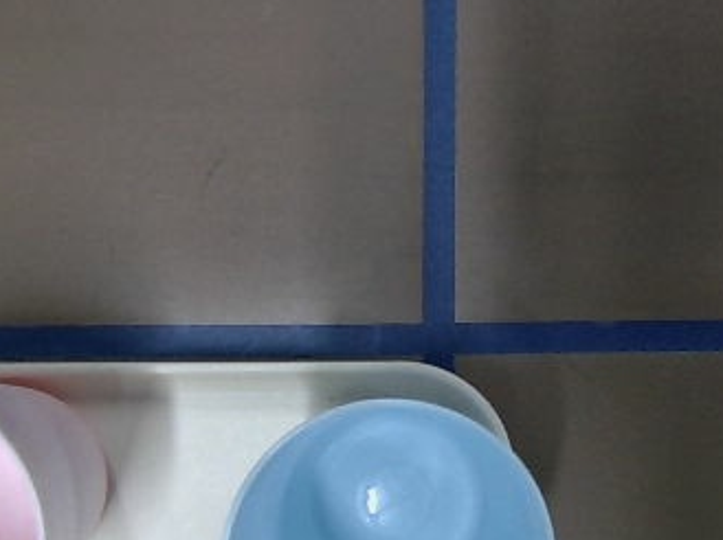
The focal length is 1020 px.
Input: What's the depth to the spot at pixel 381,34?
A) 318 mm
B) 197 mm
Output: A
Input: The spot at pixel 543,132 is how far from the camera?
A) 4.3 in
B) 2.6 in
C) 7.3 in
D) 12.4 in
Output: D
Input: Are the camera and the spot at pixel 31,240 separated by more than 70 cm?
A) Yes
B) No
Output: B
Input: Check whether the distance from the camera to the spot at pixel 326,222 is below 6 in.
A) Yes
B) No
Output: B
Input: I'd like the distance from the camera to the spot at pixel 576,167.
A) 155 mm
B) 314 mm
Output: B
